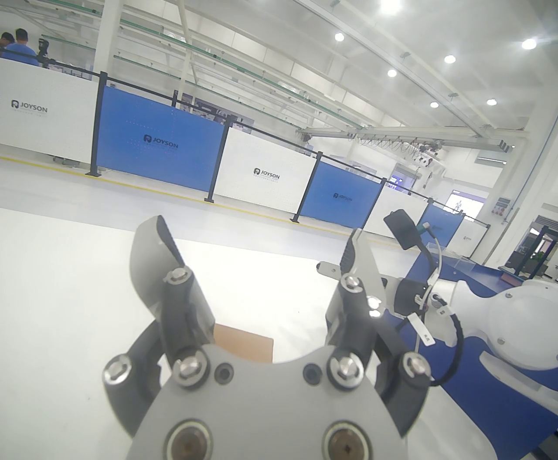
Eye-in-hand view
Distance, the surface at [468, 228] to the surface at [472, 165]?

I get 192 cm.

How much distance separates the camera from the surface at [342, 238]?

Roughly 379 cm.

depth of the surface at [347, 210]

It's about 378 cm away.

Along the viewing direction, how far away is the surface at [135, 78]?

Looks like 394 cm.

